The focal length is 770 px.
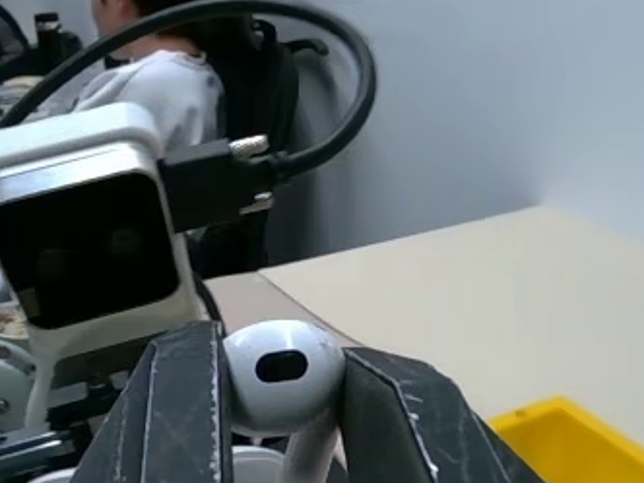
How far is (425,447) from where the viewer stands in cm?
7.0

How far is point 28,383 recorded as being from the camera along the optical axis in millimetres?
248

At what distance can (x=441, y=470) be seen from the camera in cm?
6.8

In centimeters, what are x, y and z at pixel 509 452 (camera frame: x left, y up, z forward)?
(-1.7, -2.0, 7.2)

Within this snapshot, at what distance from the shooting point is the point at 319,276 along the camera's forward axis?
0.827 meters

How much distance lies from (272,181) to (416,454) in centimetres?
13.4

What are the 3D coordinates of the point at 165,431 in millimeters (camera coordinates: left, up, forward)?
(14, -18, 69)

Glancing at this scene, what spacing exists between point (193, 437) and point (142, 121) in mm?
125

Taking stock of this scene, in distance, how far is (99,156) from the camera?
173mm

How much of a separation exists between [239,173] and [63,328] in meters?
0.060

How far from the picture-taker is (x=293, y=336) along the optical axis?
9.7cm

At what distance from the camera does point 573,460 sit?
0.415 m

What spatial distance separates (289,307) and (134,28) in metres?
0.511

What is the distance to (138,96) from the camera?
112.0 cm

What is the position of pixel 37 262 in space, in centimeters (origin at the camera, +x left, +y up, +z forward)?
(6.7, -0.5, 17.4)

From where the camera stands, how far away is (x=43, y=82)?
0.801 ft
